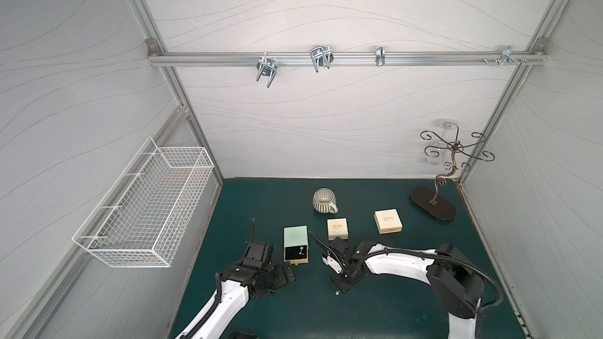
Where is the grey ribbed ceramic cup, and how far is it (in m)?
(322, 196), 1.058 m
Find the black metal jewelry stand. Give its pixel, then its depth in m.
(426, 199), 1.136 m
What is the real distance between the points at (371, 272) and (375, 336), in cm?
27.7
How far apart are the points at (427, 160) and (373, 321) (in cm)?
68.5
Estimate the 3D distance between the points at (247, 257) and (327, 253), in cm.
22.4
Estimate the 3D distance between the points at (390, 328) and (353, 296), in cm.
15.3
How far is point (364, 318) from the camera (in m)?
0.844
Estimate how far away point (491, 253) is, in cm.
104.9
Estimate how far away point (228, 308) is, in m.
0.507
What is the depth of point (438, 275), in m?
0.485
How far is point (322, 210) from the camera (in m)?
1.077
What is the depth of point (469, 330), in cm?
56.7
